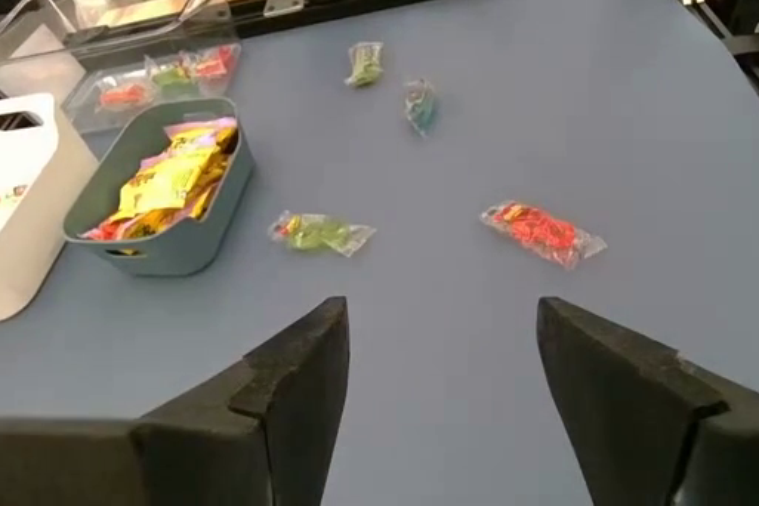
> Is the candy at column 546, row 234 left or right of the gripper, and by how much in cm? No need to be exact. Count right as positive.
9
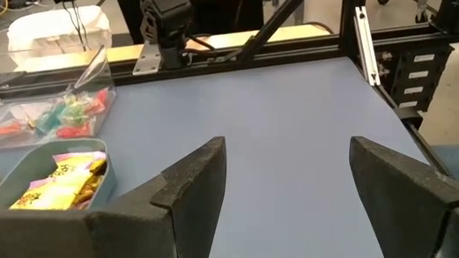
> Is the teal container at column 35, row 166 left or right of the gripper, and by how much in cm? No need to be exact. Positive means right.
-30
